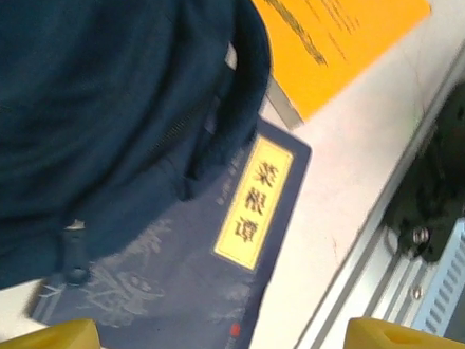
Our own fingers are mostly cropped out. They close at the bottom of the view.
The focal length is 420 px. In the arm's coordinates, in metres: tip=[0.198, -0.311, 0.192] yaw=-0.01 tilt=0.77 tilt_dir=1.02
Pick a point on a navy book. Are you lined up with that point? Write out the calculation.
Navy book: pixel (193, 292)
Going straight down, the gripper lands at: (94, 294)
Error right in the picture ≈ 0.061 m
Error up in the picture ≈ 0.000 m
Picture right, in the arm's axes = (cos(yaw), sin(yaw)) = (cos(-0.01), sin(-0.01)) = (1.000, -0.010)
Picture up, in the arm's axes = (-sin(yaw), cos(yaw)) = (0.010, 1.000)
Move = error right × picture right + error up × picture up = 0.061 × (1.000, -0.010) + 0.000 × (0.010, 1.000) = (0.061, -0.001) m
Target = tip + move = (0.198, -0.311) + (0.061, -0.001) = (0.259, -0.312) m
Distance to move = √(0.061² + (-0.001)²) = 0.061 m
Lined up (within 0.02 m)? 0.061 ≥ 0.02, so no
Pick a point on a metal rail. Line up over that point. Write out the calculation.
Metal rail: pixel (372, 292)
Going straight down, the gripper lands at: (94, 294)
Error right in the picture ≈ 0.227 m
Error up in the picture ≈ -0.007 m
Picture right, in the arm's axes = (cos(yaw), sin(yaw)) = (cos(-0.01), sin(-0.01)) = (1.000, -0.010)
Picture up, in the arm's axes = (-sin(yaw), cos(yaw)) = (0.010, 1.000)
Move = error right × picture right + error up × picture up = 0.227 × (1.000, -0.010) + (-0.007) × (0.010, 1.000) = (0.227, -0.009) m
Target = tip + move = (0.198, -0.311) + (0.227, -0.009) = (0.425, -0.320) m
Distance to move = √(0.227² + (-0.009)²) = 0.227 m
Lined up already (within 0.02 m)? 0.227 ≥ 0.02, so no
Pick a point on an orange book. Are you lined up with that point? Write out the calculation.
Orange book: pixel (331, 4)
Going straight down, the gripper lands at: (94, 294)
Error right in the picture ≈ 0.181 m
Error up in the picture ≈ 0.231 m
Picture right, in the arm's axes = (cos(yaw), sin(yaw)) = (cos(-0.01), sin(-0.01)) = (1.000, -0.010)
Picture up, in the arm's axes = (-sin(yaw), cos(yaw)) = (0.010, 1.000)
Move = error right × picture right + error up × picture up = 0.181 × (1.000, -0.010) + 0.231 × (0.010, 1.000) = (0.183, 0.229) m
Target = tip + move = (0.198, -0.311) + (0.183, 0.229) = (0.381, -0.082) m
Distance to move = √(0.183² + 0.229²) = 0.293 m
Lined up (within 0.02 m)? 0.293 ≥ 0.02, so no
